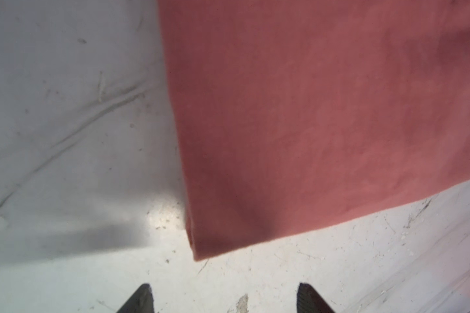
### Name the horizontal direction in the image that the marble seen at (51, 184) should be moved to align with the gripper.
Right.

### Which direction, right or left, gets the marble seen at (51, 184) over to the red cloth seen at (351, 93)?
Right.

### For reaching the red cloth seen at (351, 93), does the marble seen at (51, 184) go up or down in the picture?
Up.

